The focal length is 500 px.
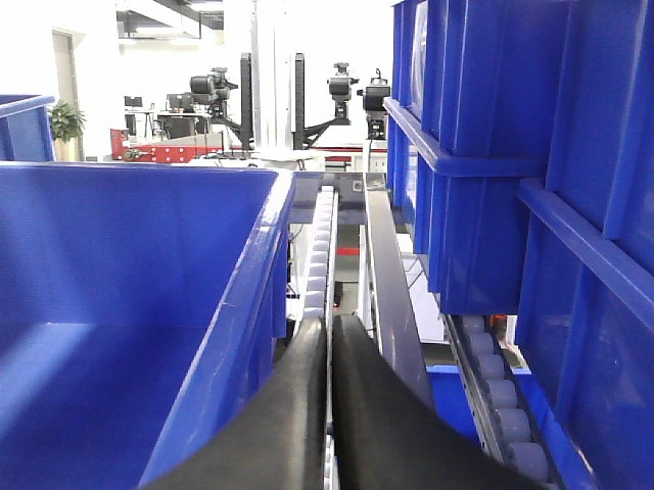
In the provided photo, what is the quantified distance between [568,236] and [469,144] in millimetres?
152

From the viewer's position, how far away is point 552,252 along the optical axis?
41.9 centimetres

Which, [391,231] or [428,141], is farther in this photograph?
[391,231]

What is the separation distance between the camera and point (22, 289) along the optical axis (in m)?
0.508

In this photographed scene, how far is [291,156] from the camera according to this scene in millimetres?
1787

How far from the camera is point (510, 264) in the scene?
1.669 ft

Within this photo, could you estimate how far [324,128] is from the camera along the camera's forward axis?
2.329 m

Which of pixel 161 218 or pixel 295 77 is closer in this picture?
pixel 161 218

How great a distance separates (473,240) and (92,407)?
0.372 m

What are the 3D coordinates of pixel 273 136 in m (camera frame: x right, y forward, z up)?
(-0.234, 2.261, 0.417)

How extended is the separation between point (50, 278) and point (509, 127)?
1.526 ft

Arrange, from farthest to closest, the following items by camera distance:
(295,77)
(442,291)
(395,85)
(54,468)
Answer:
(295,77) → (395,85) → (442,291) → (54,468)

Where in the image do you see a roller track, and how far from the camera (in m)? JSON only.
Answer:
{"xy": [318, 245], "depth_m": 0.728}

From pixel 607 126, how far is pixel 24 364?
20.23 inches

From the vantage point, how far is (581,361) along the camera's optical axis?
37.0 cm

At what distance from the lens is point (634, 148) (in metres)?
0.307

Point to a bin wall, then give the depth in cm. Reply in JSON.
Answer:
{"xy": [132, 245], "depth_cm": 48.8}

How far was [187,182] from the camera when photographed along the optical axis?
46.4 cm

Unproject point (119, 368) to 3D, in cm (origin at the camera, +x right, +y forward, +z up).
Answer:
(-18.5, 45.6, -12.5)
